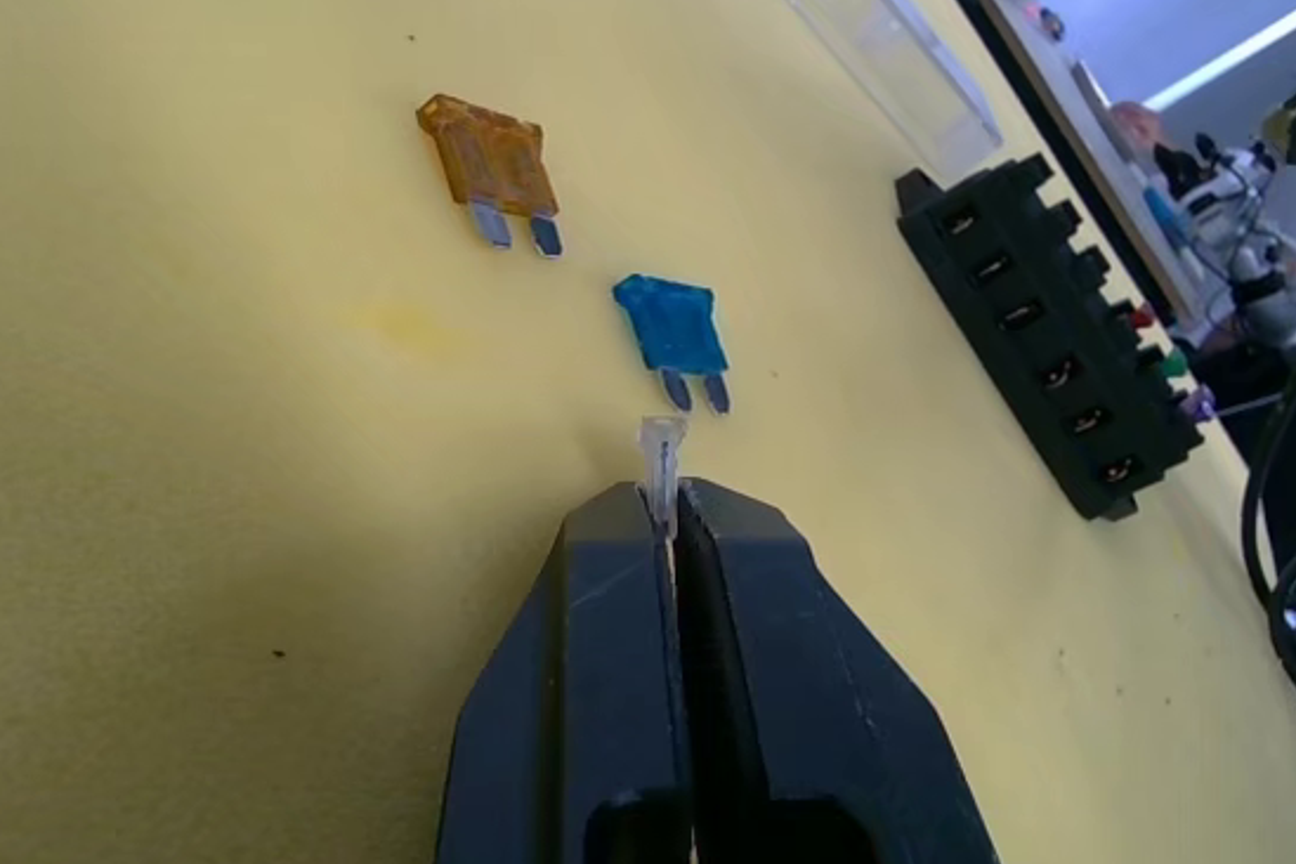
Operator: What's the physical length of the black fuse box located at (1039, 334)? Roughly is fine.
Robot: 0.10 m
Operator: In this picture, how far from the camera is the amber fuse located at (492, 154)? Roughly is fine.
Robot: 0.13 m
